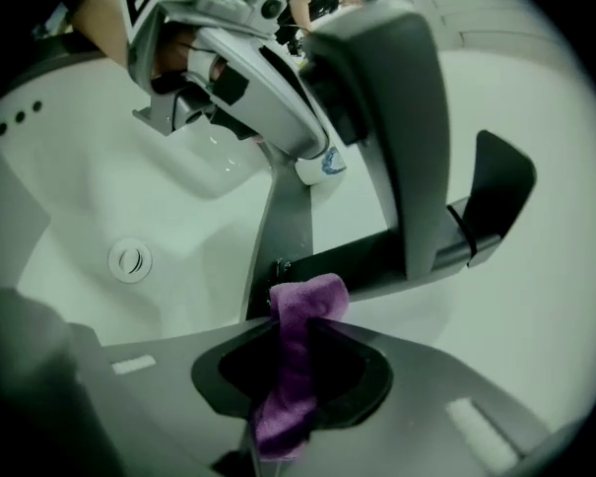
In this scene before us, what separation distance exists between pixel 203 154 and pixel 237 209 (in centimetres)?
13.4

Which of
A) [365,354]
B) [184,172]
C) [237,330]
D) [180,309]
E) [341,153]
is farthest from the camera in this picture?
[341,153]

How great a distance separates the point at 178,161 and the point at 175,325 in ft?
0.887

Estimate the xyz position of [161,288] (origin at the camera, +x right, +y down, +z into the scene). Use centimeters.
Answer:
(-18.1, 6.5, 14.9)

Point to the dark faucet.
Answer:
(409,138)

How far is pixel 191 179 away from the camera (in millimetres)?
220

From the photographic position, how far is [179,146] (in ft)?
0.674

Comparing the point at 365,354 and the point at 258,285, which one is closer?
the point at 365,354

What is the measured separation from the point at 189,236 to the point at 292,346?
0.679ft

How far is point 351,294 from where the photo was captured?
100mm

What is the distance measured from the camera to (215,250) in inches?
7.86

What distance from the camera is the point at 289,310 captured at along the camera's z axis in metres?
0.099

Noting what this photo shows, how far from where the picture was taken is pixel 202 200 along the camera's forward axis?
22.5 cm

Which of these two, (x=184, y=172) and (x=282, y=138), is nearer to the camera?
(x=282, y=138)

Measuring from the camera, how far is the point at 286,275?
14.1 cm

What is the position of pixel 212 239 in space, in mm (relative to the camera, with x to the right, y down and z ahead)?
(-128, 2, 205)

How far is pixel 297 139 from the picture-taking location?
0.268 feet

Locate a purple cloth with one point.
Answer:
[298, 370]

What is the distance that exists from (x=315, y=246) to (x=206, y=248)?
0.553 feet
